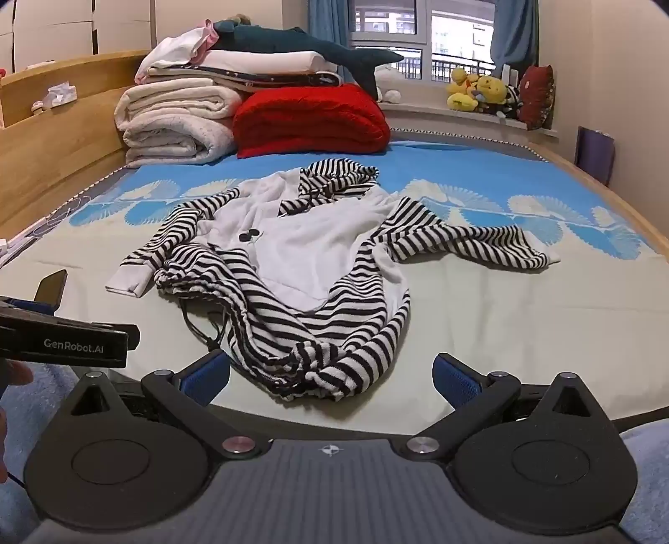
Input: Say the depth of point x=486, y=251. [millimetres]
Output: Point x=486, y=251 sits about 476mm away.
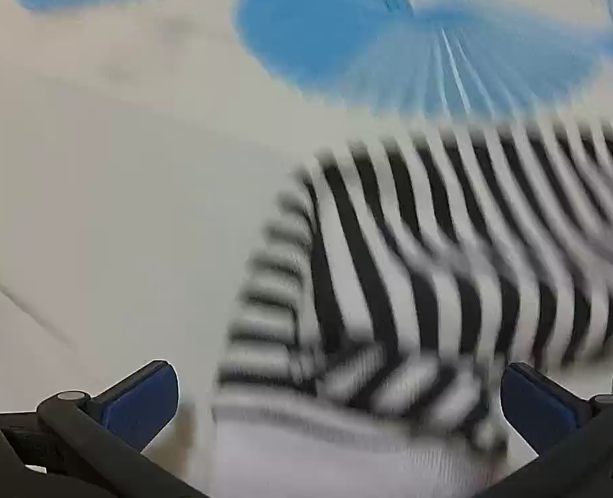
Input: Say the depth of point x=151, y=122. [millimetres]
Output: Point x=151, y=122 sits about 277mm away.
